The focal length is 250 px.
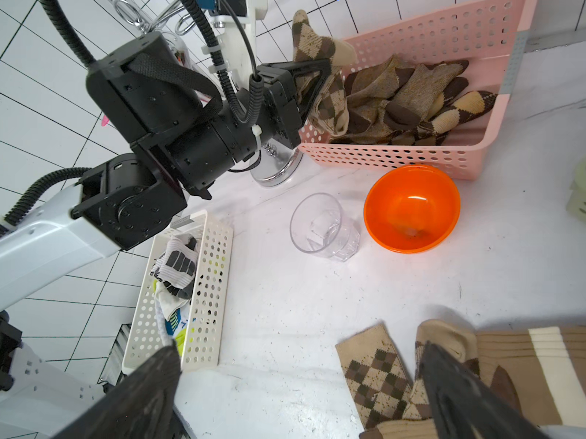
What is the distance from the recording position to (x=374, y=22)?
423 millimetres

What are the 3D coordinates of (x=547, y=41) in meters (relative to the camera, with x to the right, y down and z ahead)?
(0.359, -0.234, 0.339)

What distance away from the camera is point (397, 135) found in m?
0.374

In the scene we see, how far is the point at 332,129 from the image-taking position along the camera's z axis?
0.353 metres

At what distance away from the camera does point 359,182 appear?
16.75 inches

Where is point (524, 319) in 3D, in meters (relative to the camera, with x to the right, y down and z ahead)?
(0.246, 0.099, 0.255)

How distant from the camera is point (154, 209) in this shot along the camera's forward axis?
0.232m

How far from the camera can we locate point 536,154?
0.294 meters

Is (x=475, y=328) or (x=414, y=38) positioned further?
(x=414, y=38)

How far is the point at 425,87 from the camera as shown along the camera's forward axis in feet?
1.148

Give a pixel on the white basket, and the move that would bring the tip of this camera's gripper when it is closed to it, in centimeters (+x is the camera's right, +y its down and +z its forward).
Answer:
(210,289), offset (-16.5, 7.8, 39.0)

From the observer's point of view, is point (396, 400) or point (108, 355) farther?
point (108, 355)

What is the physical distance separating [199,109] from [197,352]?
1.277 ft

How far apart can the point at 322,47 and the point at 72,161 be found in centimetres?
65.2

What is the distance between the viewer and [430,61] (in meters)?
0.403

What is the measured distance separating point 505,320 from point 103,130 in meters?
0.867

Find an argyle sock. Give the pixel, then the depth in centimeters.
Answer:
[371,372], 31.6 centimeters

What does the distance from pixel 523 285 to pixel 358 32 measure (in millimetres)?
454

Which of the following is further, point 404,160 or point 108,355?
point 108,355
